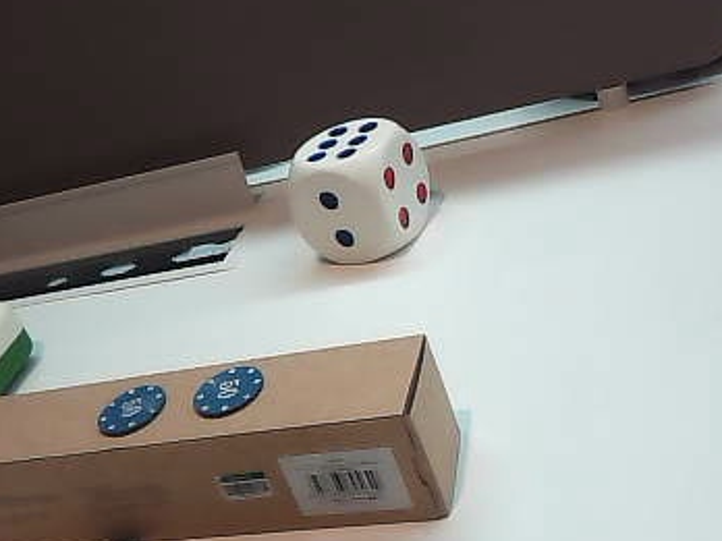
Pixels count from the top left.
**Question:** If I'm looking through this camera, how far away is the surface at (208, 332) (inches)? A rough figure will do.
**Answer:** The depth is 27 in.

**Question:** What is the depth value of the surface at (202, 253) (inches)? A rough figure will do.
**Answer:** That's 32 in.

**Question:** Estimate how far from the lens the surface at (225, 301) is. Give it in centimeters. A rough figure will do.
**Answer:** That's 73 cm.

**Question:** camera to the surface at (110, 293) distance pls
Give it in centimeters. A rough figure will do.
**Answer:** About 81 cm.

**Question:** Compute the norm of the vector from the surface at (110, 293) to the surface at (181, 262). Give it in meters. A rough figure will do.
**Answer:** Around 0.07 m, point to point.

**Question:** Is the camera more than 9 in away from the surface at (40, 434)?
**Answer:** yes

